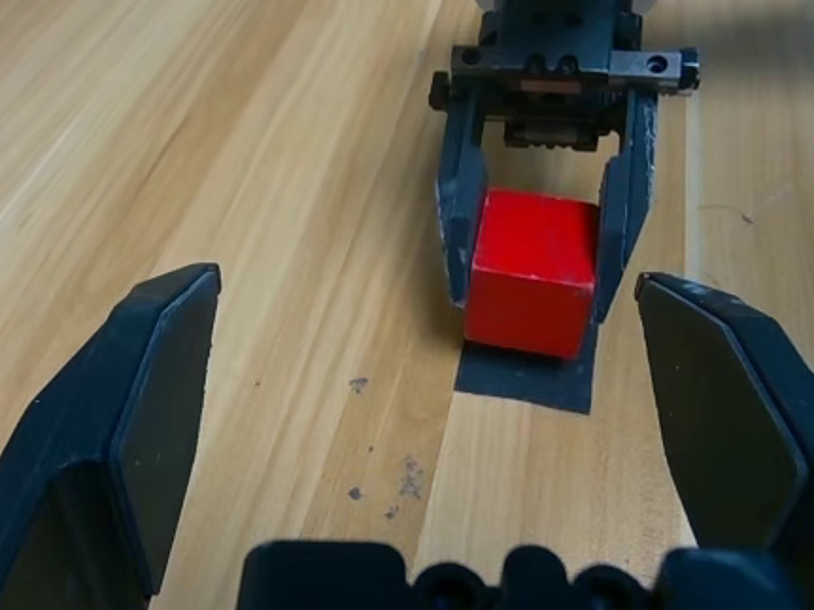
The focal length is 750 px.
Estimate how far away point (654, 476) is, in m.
0.247
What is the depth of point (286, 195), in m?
0.346
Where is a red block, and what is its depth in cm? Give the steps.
Pixel: (537, 242)
Edges: (520, 350), (547, 197)
Size in pixels = √((547 - 520)² + (350 - 197)²) = 155 px
Physical size ≈ 5.4 cm
Distance = focal length · physical size / size in pixels = 750 · 5.4 / 155 = 26.1 cm
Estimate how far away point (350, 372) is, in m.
0.280
